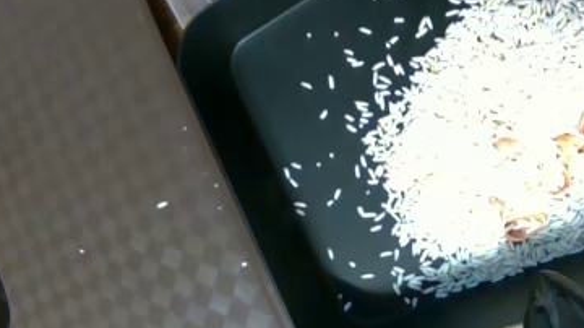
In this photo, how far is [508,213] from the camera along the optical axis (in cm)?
24.8

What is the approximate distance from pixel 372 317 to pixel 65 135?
8.69 inches

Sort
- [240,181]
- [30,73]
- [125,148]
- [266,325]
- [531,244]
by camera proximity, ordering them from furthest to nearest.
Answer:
[30,73]
[125,148]
[266,325]
[240,181]
[531,244]

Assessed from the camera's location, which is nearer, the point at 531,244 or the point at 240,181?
the point at 531,244

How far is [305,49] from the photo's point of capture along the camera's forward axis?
278 mm

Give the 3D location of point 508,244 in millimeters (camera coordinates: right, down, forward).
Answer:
(99, 36, 250)

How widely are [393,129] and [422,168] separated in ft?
0.08

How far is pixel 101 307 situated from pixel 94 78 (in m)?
0.15

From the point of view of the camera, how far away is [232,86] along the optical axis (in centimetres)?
29.1

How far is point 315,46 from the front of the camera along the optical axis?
27.6 cm

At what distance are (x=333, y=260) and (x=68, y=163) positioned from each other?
0.18 meters

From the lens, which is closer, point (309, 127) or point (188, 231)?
point (309, 127)

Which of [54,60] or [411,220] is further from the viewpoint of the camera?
[54,60]

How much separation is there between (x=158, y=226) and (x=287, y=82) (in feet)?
0.39

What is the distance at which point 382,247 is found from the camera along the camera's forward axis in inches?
10.67

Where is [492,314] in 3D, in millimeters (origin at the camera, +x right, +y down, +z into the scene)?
(85, 64, 236)

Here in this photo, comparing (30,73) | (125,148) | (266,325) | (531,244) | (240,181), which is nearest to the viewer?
(531,244)

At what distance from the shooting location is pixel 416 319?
0.867 ft

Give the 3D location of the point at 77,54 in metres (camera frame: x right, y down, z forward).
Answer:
(-0.140, -0.071, 0.331)

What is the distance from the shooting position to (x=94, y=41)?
325 millimetres

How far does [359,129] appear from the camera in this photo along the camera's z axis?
27.1 cm

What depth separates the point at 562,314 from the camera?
87 mm

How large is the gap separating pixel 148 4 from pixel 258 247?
0.16m
